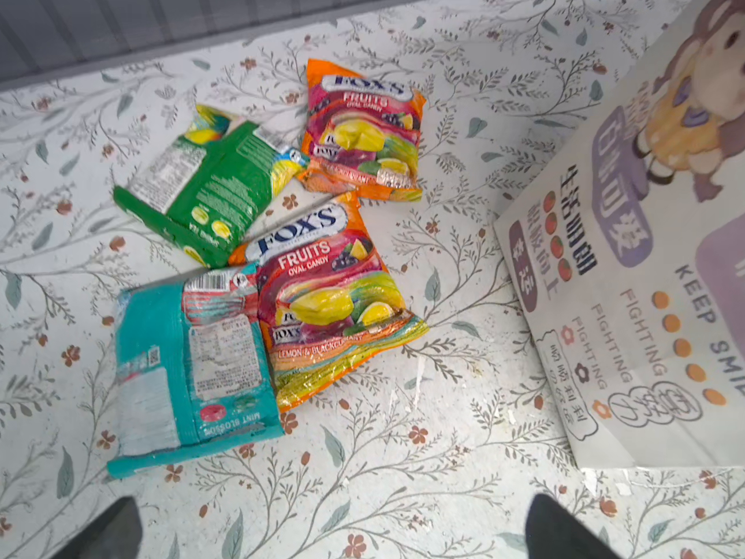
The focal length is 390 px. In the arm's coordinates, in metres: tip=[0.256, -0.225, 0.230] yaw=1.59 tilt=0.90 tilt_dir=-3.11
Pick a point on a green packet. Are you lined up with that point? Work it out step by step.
Green packet: pixel (205, 189)
Spot straight below the gripper: (333, 499)
Offset right in the picture ≈ -0.114 m
Offset up in the picture ≈ 0.243 m
Picture right, in the arm's axes = (cos(yaw), sin(yaw)) = (cos(1.59), sin(1.59)) = (-0.019, 1.000)
Picture up, in the arm's axes = (-sin(yaw), cos(yaw)) = (-1.000, -0.019)
Move = offset right × picture right + offset up × picture up = -0.114 × (-0.019, 1.000) + 0.243 × (-1.000, -0.019) = (-0.241, -0.119) m
Goal = tip + move = (0.256, -0.225) + (-0.241, -0.119) = (0.015, -0.344) m
Distance to move = √((-0.241)² + (-0.119)²) = 0.269 m
Lined up (within 0.02 m)? 0.269 ≥ 0.02, so no
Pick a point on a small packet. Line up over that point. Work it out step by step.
Small packet: pixel (359, 145)
Spot straight below the gripper: (333, 499)
Offset right in the picture ≈ 0.028 m
Offset up in the picture ≈ 0.281 m
Picture right, in the arm's axes = (cos(yaw), sin(yaw)) = (cos(1.59), sin(1.59)) = (-0.019, 1.000)
Picture up, in the arm's axes = (-sin(yaw), cos(yaw)) = (-1.000, -0.019)
Move = offset right × picture right + offset up × picture up = 0.028 × (-0.019, 1.000) + 0.281 × (-1.000, -0.019) = (-0.282, 0.023) m
Goal = tip + move = (0.256, -0.225) + (-0.282, 0.023) = (-0.026, -0.202) m
Distance to move = √((-0.282)² + 0.023²) = 0.283 m
Lined up already (within 0.02 m)? 0.283 ≥ 0.02, so no
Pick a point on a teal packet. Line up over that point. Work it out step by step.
Teal packet: pixel (194, 388)
Spot straight below the gripper: (333, 499)
Offset right in the picture ≈ -0.101 m
Offset up in the picture ≈ 0.071 m
Picture right, in the arm's axes = (cos(yaw), sin(yaw)) = (cos(1.59), sin(1.59)) = (-0.019, 1.000)
Picture up, in the arm's axes = (-sin(yaw), cos(yaw)) = (-1.000, -0.019)
Move = offset right × picture right + offset up × picture up = -0.101 × (-0.019, 1.000) + 0.071 × (-1.000, -0.019) = (-0.069, -0.102) m
Goal = tip + move = (0.256, -0.225) + (-0.069, -0.102) = (0.187, -0.327) m
Distance to move = √((-0.069)² + (-0.102)²) = 0.123 m
Lined up already (within 0.02 m)? 0.123 ≥ 0.02, so no
